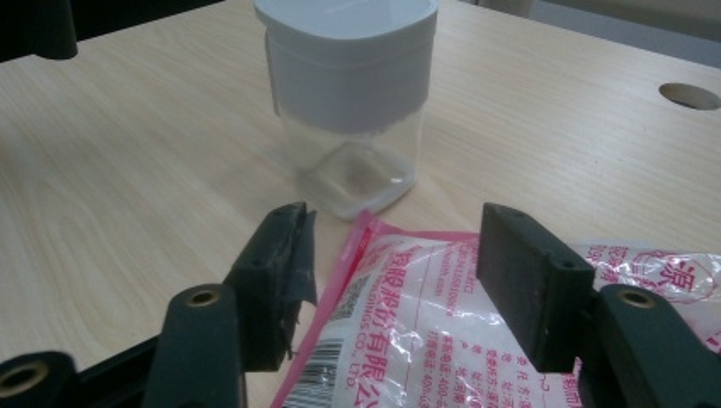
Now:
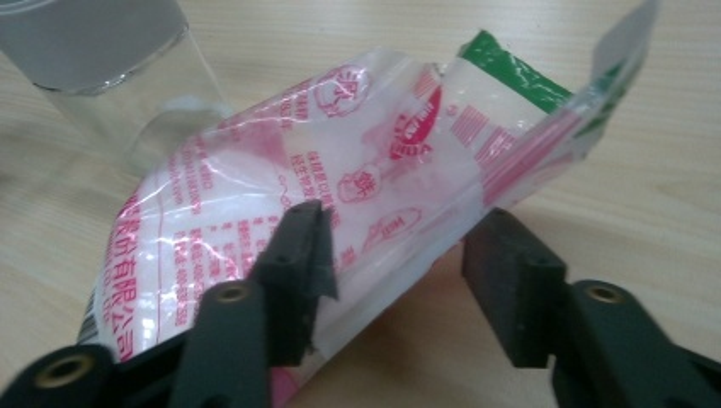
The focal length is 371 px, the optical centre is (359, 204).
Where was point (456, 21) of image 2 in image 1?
[642, 150]
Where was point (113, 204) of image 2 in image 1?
hidden
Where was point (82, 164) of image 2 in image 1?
[261, 169]
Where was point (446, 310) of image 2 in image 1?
out of view
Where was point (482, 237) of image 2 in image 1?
on the gripper
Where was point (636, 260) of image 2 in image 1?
out of view
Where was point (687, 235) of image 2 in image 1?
out of view
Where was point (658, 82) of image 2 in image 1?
out of view
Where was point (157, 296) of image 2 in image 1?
[401, 391]
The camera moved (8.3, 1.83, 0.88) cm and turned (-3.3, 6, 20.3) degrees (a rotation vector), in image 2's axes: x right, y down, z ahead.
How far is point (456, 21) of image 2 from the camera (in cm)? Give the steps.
Match in image 1: (642, 150)
Lens distortion: small
Without the rotation = (642, 150) rotated by (3.3, -6, -20.3) degrees = (553, 49)
Parallax in x = 553 - 456 = 97 px
Pixels from centre = 553 - 359 = 194 px
Depth = (focal length * move right - pixels from centre * move ahead) / parallax = (371 * 8.3 - 194 * 0.88) / 97 = (3079.3 - 170.72) / 97 = 2908.58 / 97 = 30.0 cm
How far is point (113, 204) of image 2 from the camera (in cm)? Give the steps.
Match in image 1: hidden, so can't triangulate
Depth: about 21.8 cm
